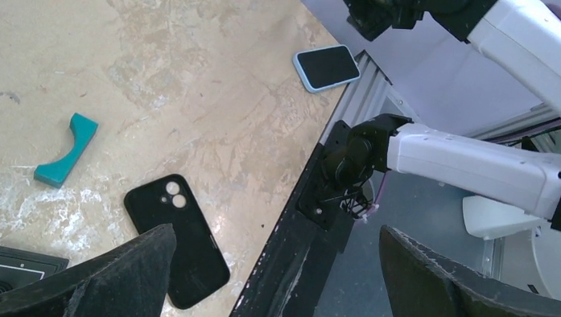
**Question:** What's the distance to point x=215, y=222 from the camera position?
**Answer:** I'd estimate 0.450 m.

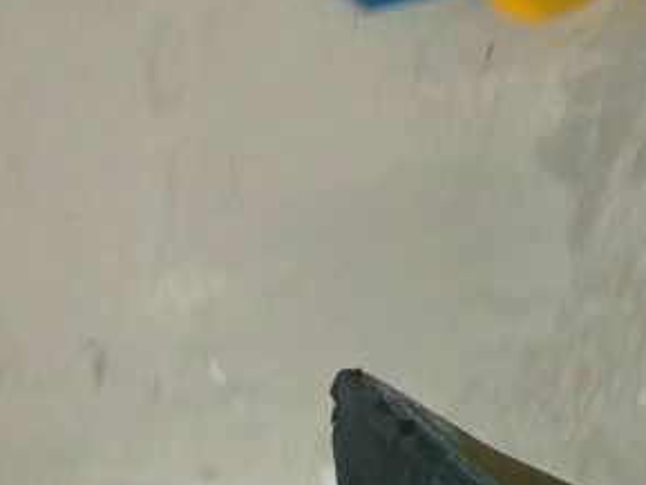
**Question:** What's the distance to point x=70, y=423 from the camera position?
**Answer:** I'd estimate 0.355 m.

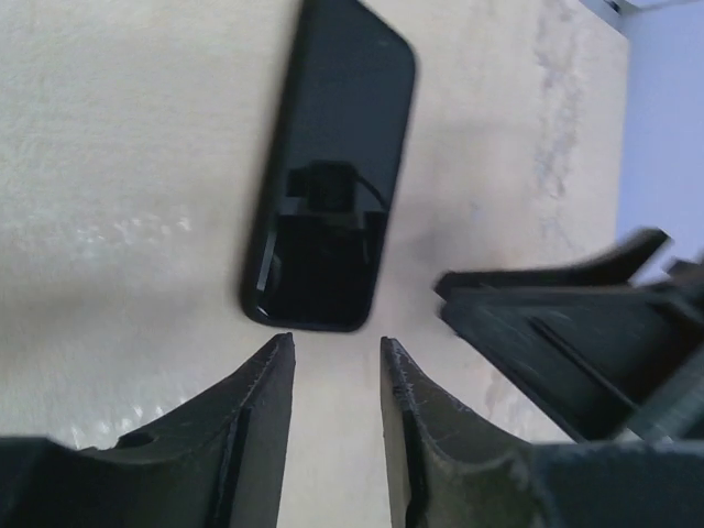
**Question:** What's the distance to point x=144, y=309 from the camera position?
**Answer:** I'd estimate 0.172 m.

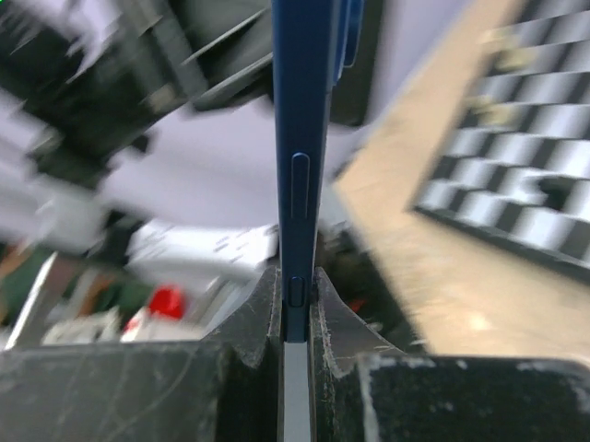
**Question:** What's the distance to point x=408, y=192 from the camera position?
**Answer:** I'd estimate 0.566 m.

